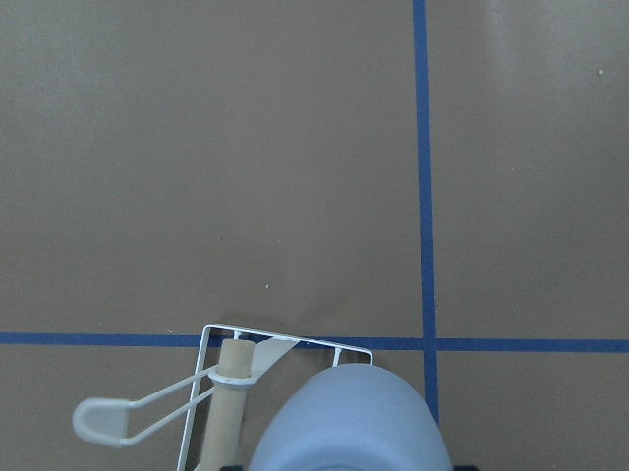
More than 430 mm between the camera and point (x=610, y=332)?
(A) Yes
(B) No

B

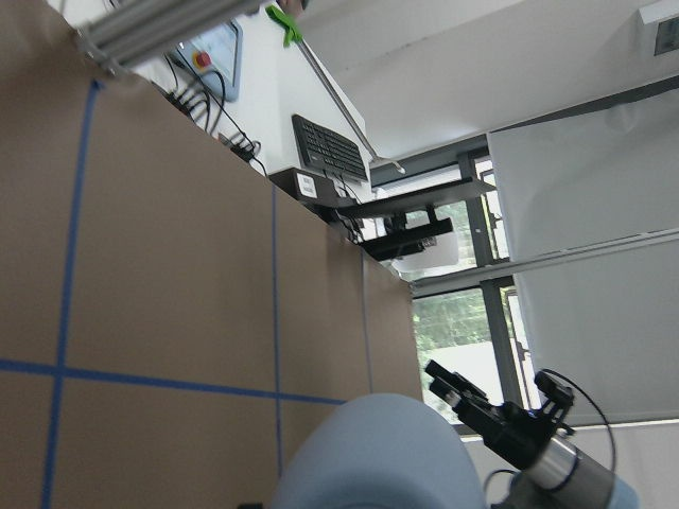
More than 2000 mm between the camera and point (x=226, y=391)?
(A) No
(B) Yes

A

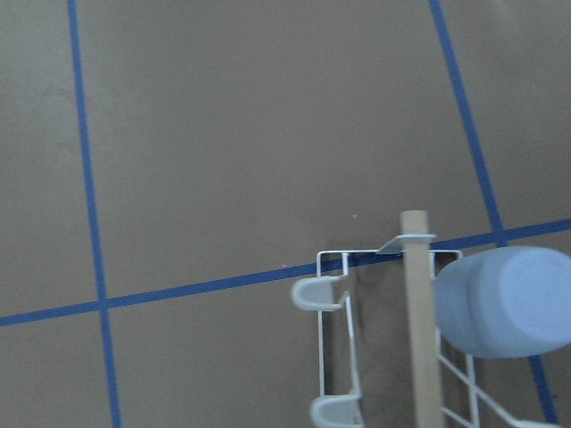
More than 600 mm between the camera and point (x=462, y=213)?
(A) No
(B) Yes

A

